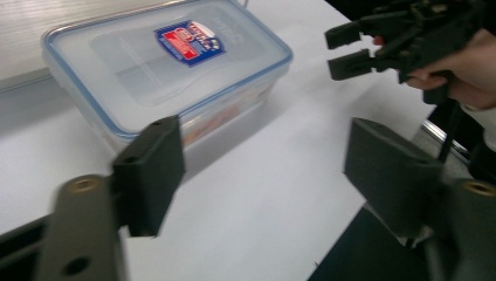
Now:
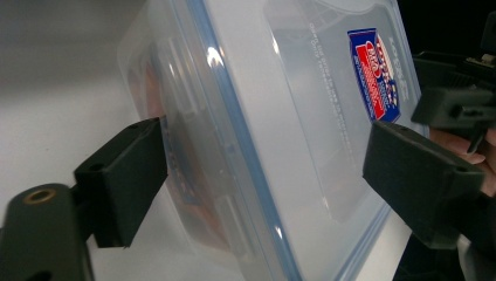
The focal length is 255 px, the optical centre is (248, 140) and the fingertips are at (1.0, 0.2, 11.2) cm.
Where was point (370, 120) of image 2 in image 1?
[178, 61]
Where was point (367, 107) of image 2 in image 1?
[174, 56]
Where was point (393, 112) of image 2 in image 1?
[213, 52]
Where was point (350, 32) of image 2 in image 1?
[157, 30]
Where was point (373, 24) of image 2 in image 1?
[190, 18]
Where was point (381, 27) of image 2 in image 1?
[203, 16]
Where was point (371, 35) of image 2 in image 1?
[184, 24]
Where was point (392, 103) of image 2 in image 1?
[211, 48]
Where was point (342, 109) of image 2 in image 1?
[146, 61]
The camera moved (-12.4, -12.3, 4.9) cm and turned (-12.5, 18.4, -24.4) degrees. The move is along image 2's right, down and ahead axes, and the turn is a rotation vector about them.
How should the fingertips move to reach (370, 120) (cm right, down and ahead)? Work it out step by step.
Match in image 1: (178, 61)
Lens distortion: small
Without the rotation = (178, 61) rotated by (12.5, -18.4, 24.4) degrees = (132, -70)
Disparity in x = 132 - 370 = -238 px
Pixels from centre = 132 - 248 = -116 px
Depth = (focal length * move right - pixels from centre * move ahead) / disparity = (255 * (-12.4) - (-116) * 4.9) / (-238) = (-3162 - (-568.4)) / (-238) = -2593.6 / (-238) = 10.9 cm
Right of the camera = (x - centre x) * depth / focal length = (370 - 248) * 10.9 / 255 = 5.2 cm
Down from the camera = (y - centre y) * depth / focal length = (120 - 140) * 10.9 / 255 = -0.9 cm
From the fingertips = (right, down, depth) - fingertips = (5.2, -0.9, 10.9) - (1.0, 0.2, 11.2) = (4.2, -1.1, -0.3) cm
Between the fingers? maybe
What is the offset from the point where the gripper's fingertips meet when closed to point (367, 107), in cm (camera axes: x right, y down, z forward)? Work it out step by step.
Match in image 1: (174, 56)
Lens distortion: small
Without the rotation = (174, 56) rotated by (12.5, -18.4, 24.4) degrees = (129, -80)
Disparity in x = 129 - 367 = -238 px
Pixels from centre = 129 - 248 = -119 px
Depth = (focal length * move right - pixels from centre * move ahead) / disparity = (255 * (-12.4) - (-119) * 4.9) / (-238) = (-3162 - (-583.1)) / (-238) = -2578.9 / (-238) = 10.8 cm
Right of the camera = (x - centre x) * depth / focal length = (367 - 248) * 10.8 / 255 = 5.0 cm
Down from the camera = (y - centre y) * depth / focal length = (107 - 140) * 10.8 / 255 = -1.4 cm
From the fingertips = (right, down, depth) - fingertips = (5.0, -1.4, 10.8) - (1.0, 0.2, 11.2) = (4.0, -1.6, -0.4) cm
Between the fingers? maybe
